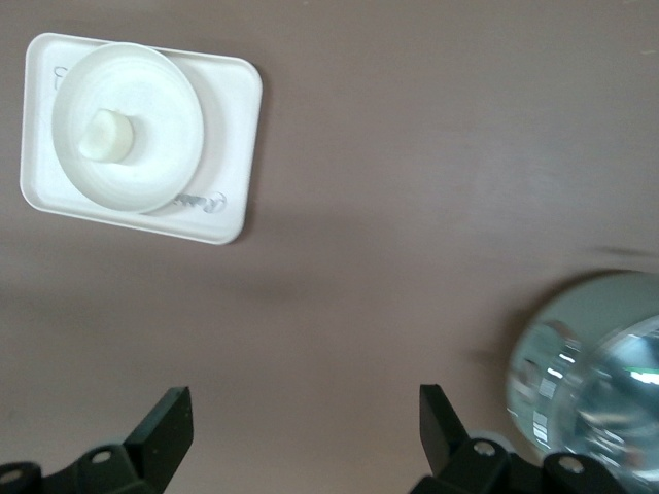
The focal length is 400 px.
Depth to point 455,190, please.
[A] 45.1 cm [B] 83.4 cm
A
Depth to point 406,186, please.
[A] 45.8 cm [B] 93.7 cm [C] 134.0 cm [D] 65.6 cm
A
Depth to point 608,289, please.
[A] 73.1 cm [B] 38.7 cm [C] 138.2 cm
B
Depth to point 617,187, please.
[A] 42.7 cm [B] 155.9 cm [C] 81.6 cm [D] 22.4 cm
A
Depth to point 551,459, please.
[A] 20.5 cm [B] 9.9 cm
B
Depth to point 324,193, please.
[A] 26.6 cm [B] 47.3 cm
B
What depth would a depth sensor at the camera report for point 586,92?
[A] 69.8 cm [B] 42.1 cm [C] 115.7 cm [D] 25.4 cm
B
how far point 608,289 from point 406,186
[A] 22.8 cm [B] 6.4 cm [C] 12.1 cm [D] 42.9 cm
A
